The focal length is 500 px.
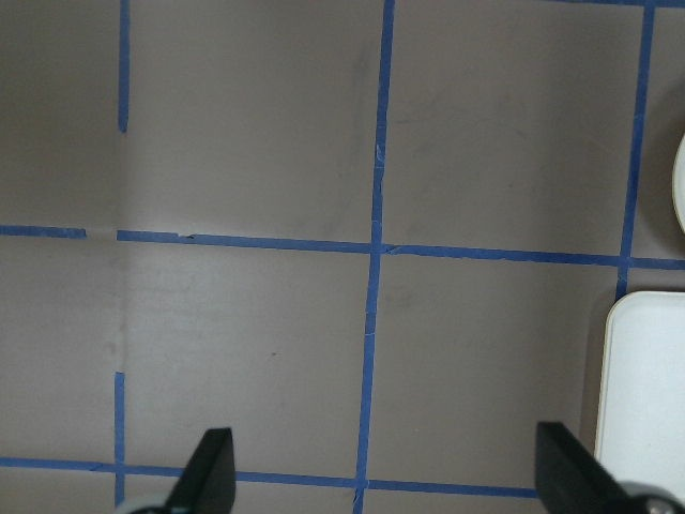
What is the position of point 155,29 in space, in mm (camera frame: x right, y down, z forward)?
(-174, -209, 457)

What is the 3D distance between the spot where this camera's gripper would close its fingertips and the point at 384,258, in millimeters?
323

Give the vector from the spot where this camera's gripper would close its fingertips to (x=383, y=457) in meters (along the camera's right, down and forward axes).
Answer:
(0.027, 0.144, 0.339)

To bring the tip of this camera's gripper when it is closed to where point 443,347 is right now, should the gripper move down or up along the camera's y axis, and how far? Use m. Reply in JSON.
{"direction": "down", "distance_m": 0.031}

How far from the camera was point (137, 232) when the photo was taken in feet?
1.57

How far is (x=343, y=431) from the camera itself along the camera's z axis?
1.631 ft

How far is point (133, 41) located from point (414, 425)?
45.4 cm

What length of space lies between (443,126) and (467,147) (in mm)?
29

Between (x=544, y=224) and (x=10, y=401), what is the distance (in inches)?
21.90

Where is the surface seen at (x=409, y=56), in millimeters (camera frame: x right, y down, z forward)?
(59, -184, 456)

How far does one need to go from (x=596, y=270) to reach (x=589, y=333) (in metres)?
0.06

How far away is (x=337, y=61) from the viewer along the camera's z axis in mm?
457

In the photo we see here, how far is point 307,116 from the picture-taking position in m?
0.46

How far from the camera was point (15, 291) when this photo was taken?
0.49m

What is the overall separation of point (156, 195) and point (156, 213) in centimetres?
1.7

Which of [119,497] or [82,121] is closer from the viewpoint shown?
[82,121]

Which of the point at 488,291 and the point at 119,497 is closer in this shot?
the point at 488,291

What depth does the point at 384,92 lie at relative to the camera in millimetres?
460

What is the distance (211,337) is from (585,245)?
0.37 m

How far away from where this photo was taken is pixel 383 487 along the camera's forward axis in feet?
1.65

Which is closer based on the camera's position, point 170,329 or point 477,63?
point 477,63

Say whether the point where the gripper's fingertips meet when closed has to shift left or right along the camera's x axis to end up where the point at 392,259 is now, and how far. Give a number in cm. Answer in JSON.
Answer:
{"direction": "right", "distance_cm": 3.4}

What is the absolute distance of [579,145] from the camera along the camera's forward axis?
1.514 ft

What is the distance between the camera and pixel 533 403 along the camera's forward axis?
49.0 cm

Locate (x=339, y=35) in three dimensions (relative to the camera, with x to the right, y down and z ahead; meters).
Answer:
(-0.004, -0.202, 0.455)
